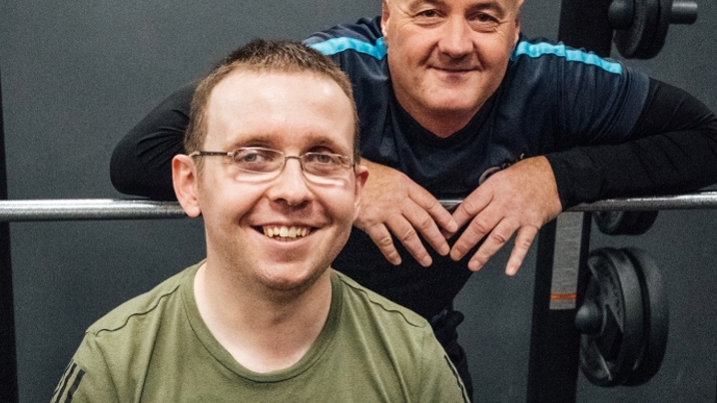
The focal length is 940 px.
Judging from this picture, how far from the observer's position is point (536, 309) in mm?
2186

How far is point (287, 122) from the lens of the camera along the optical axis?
1.11m

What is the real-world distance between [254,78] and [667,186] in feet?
2.75

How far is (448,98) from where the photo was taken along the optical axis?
61.0 inches

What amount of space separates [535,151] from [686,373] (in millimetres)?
1483

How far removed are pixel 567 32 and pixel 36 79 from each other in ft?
4.34

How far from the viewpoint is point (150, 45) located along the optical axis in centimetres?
244

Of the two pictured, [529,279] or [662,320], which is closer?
[662,320]

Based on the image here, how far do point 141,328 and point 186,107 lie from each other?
18.3 inches

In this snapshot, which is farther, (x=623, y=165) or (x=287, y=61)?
(x=623, y=165)

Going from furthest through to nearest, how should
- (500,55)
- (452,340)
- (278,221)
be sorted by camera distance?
(452,340) > (500,55) > (278,221)

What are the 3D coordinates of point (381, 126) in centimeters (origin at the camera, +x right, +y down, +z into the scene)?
(4, -13, 162)

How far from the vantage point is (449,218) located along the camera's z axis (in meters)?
1.51

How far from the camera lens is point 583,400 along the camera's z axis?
111 inches

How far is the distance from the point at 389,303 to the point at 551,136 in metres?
0.60

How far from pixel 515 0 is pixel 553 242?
0.69 meters

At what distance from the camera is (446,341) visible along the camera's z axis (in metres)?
1.88

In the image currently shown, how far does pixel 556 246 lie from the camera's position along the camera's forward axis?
2.10 metres

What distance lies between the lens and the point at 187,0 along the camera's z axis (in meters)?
2.43

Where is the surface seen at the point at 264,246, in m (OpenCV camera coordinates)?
(-0.11, 0.05, 1.11)

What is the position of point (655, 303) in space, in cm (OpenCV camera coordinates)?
(61, 21, 192)

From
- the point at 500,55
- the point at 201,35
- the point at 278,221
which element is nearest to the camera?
the point at 278,221

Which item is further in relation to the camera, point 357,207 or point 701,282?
point 701,282
